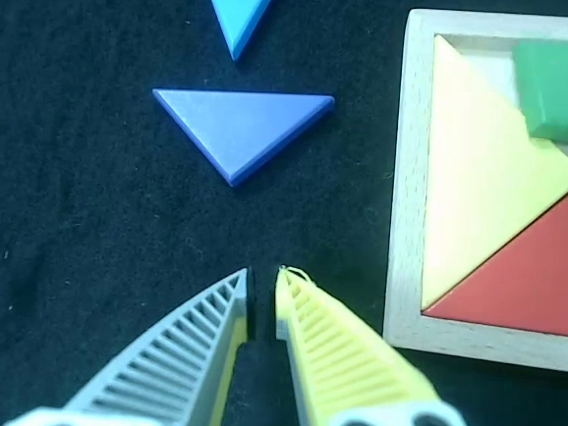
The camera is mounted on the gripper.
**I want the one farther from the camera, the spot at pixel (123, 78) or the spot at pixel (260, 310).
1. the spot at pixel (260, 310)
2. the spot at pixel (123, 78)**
2. the spot at pixel (123, 78)

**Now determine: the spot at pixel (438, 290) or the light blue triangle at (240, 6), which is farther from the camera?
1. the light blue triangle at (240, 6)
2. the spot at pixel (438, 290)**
1. the light blue triangle at (240, 6)

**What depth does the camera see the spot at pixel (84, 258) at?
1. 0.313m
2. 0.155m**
2. 0.155m

